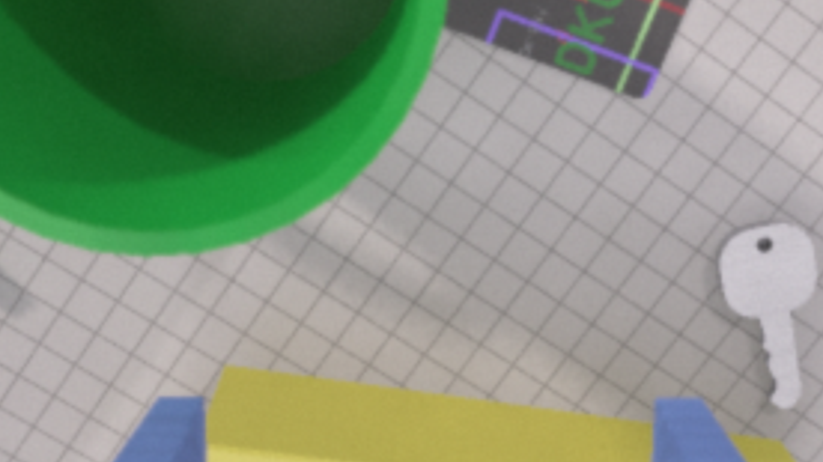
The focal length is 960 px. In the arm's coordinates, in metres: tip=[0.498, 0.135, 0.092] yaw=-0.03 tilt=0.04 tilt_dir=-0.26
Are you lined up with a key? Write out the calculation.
Key: pixel (770, 293)
Going straight down, the gripper lands at: (412, 216)
Error right in the picture ≈ 0.084 m
Error up in the picture ≈ -0.019 m
Picture right, in the arm's axes = (cos(yaw), sin(yaw)) = (cos(-0.03), sin(-0.03)) = (1.000, -0.030)
Picture up, in the arm's axes = (-sin(yaw), cos(yaw)) = (0.030, 1.000)
Move = error right * picture right + error up * picture up = 0.084 * (1.000, -0.030) + (-0.019) * (0.030, 1.000) = (0.083, -0.022) m
New position = tip + move = (0.498, 0.135) + (0.083, -0.022) = (0.581, 0.113) m
Length of the move = sqrt(0.083^2 + (-0.022)^2) = 0.086 m
Lined up (within 0.02 m)? 0.086 >= 0.02, so no
